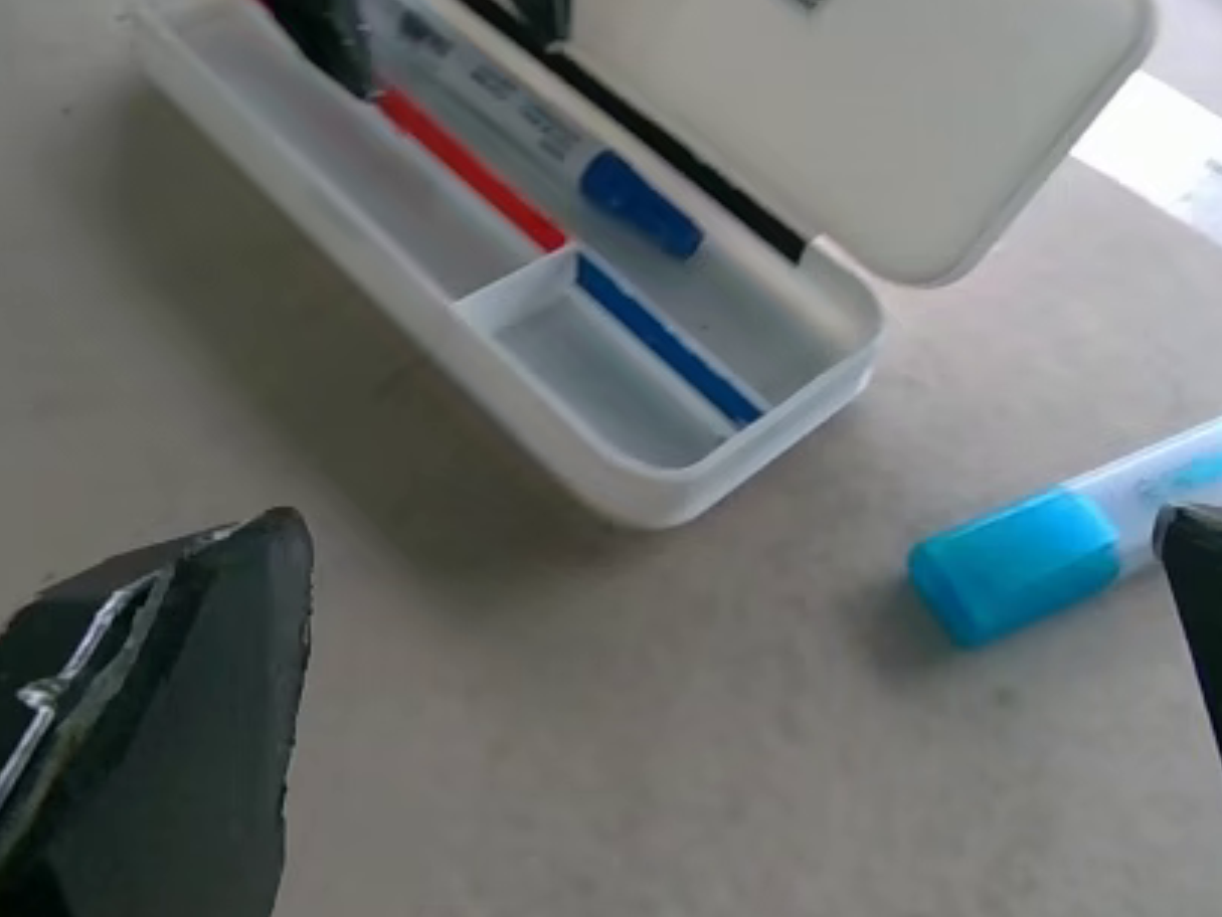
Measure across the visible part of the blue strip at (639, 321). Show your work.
Physical size ≈ 5.4 cm
Edges: (577, 266), (752, 420)
Size in the image = √((752 - 577)² + (420 - 266)²) = 233 px
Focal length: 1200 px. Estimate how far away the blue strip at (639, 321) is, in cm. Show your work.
Depth = focal length × physical size / size in the image = 1200 × 5.4 / 233 = 27.8 cm
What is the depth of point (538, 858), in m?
0.196
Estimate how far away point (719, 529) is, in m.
0.241
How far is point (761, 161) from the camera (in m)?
0.279
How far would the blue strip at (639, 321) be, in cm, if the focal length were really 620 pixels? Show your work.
Depth = focal length × physical size / size in the image = 620 × 5.4 / 233 = 14.4 cm
